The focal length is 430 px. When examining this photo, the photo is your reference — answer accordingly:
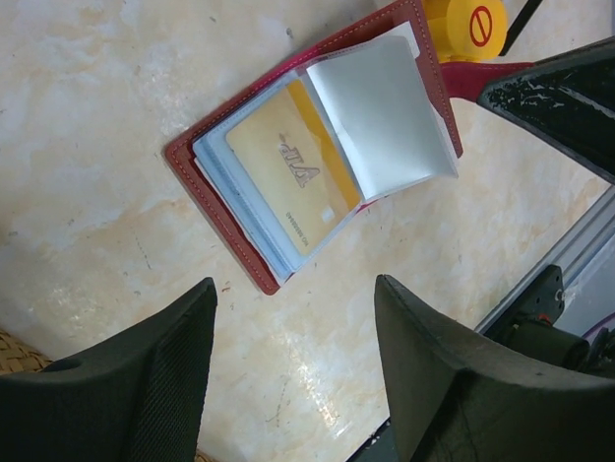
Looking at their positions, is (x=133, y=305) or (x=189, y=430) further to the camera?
(x=133, y=305)

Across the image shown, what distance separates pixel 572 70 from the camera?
194 millimetres

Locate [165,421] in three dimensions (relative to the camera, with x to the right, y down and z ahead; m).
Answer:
(-0.028, 0.037, 0.082)

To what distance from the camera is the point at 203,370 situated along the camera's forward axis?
0.113 metres

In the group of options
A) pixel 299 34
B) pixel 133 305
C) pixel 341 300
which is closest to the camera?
pixel 133 305

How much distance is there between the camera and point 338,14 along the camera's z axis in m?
0.244

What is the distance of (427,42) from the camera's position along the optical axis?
24.1 cm

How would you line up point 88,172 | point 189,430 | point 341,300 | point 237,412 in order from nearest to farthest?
point 189,430 < point 88,172 < point 237,412 < point 341,300

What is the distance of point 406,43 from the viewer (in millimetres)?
229

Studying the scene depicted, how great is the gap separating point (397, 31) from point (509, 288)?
30.1 centimetres

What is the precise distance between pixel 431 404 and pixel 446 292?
0.298 m

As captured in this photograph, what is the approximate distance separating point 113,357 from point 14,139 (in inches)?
5.39

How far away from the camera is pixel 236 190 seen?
218 mm

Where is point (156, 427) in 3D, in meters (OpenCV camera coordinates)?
(-0.028, 0.036, 0.077)

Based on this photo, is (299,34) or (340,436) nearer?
(299,34)

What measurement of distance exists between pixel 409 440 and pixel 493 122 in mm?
318

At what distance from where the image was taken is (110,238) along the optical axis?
0.649 ft

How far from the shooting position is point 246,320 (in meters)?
0.254

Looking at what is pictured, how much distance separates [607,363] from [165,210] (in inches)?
14.09

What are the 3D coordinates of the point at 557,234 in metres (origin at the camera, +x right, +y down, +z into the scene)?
(0.272, 0.004, 0.467)

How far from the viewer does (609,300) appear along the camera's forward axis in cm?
58.9

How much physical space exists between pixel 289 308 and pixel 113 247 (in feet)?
0.379
